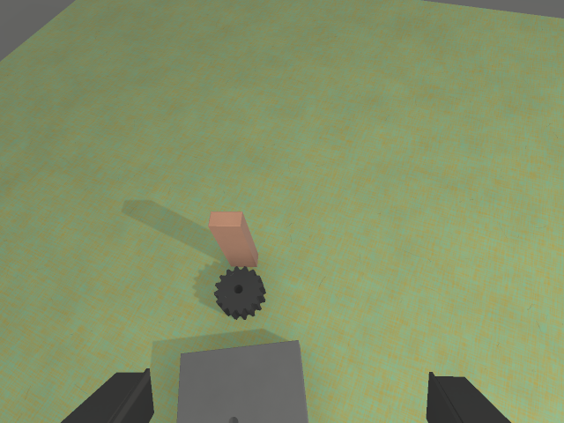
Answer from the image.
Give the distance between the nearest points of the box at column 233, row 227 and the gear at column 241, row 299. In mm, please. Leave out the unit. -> 8
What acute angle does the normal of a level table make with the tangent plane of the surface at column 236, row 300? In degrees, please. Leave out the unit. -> 90
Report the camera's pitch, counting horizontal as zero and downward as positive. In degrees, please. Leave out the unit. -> 58
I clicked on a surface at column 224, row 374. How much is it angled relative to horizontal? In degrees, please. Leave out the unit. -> 0
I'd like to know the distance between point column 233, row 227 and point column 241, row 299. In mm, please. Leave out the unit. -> 82
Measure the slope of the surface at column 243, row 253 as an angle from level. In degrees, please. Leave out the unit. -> 90
